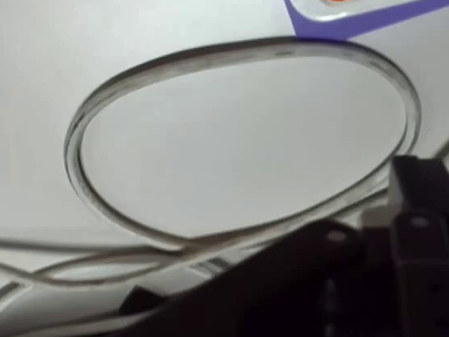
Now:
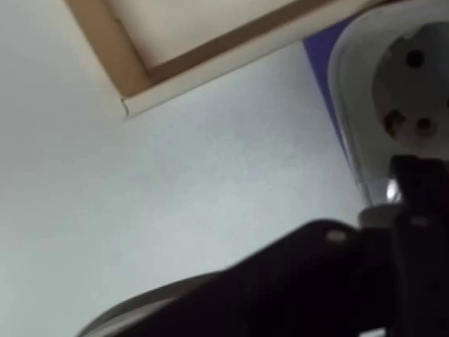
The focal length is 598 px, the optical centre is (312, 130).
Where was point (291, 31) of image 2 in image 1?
out of view
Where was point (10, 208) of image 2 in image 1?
[33, 9]
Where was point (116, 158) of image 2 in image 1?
out of view
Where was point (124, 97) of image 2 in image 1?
out of view
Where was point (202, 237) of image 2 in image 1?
[176, 28]
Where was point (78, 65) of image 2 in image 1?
out of view
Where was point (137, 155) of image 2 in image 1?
out of view
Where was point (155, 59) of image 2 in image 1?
out of view
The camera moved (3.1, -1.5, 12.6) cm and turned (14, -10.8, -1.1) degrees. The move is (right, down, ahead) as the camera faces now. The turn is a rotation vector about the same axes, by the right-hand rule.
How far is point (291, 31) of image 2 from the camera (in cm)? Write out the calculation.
Match in image 1: out of view, so can't triangulate
Depth by eye ≈ 18.0 cm
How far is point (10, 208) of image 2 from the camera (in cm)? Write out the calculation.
Match in image 1: (33, 9)
Lens distortion: small
Without the rotation = (33, 9) rotated by (-14, 10.8, 1.1) degrees = (166, 156)
Parallax in x = 166 − 10 = 156 px
Pixels from centre = 166 − 312 = -146 px
Depth = (focal length × move right − pixels from centre × move ahead) / parallax = (598 × 3.1 − (-146) × 12.6) / 156 = (1853.8 − (-1839.6)) / 156 = 3693.4 / 156 = 23.7 cm
